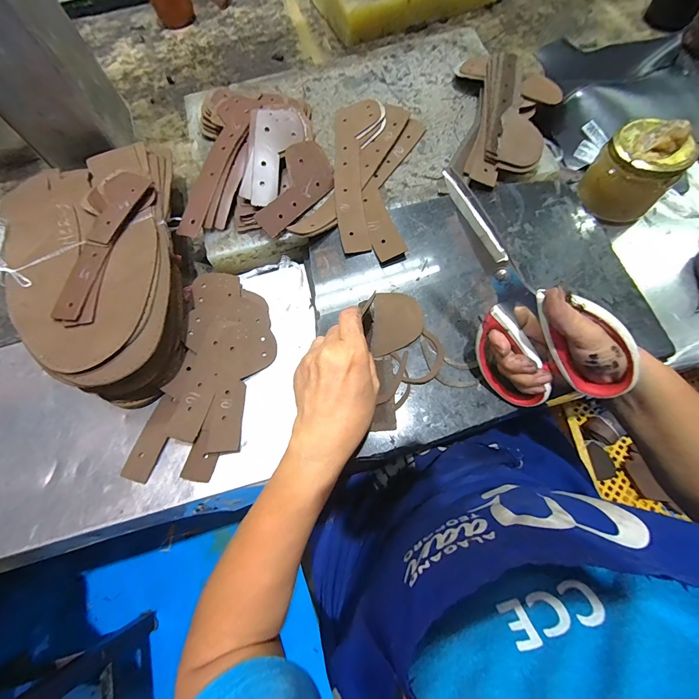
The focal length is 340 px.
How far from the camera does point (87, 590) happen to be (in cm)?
101.2

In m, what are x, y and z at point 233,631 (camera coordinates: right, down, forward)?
(-0.084, 0.203, 0.242)

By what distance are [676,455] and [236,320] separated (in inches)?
17.39

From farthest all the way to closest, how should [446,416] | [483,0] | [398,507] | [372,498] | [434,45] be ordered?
1. [483,0]
2. [434,45]
3. [372,498]
4. [398,507]
5. [446,416]

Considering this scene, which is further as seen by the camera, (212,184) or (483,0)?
(483,0)

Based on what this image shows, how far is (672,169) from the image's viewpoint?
350 millimetres

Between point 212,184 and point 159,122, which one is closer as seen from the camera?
point 212,184

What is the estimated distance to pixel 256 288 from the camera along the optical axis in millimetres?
418

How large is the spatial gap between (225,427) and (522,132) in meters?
0.479

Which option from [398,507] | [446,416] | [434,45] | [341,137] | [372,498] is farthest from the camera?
[434,45]

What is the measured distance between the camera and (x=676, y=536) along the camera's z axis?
0.201 m

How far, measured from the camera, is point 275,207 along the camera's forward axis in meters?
0.398

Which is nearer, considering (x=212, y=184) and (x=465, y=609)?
(x=465, y=609)

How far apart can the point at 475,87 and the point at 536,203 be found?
0.210m

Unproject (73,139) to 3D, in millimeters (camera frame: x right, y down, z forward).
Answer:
(-372, -283, 453)

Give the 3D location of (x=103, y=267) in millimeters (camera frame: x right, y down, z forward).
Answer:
(-261, -87, 356)

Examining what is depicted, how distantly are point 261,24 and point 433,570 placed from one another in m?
0.880

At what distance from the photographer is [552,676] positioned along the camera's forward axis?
15.8 centimetres

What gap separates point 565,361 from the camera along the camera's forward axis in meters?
0.268

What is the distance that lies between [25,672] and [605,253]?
166.2cm

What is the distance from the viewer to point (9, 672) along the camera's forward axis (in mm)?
924

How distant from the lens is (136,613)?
1.029 m

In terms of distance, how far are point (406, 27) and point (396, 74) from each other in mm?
200
